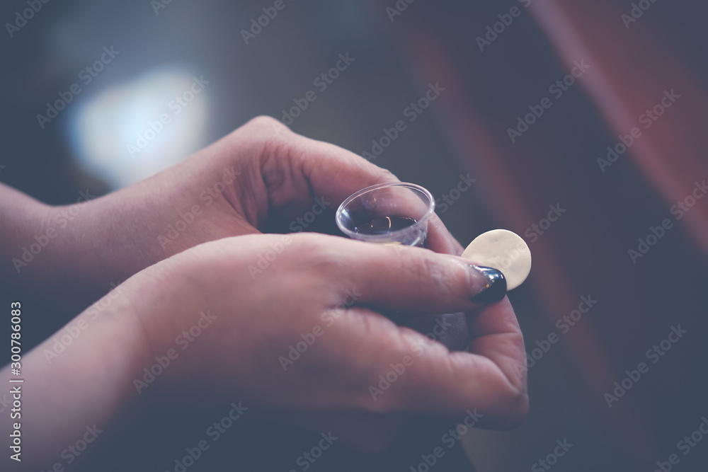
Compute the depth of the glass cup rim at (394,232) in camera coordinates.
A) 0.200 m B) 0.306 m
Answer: A)
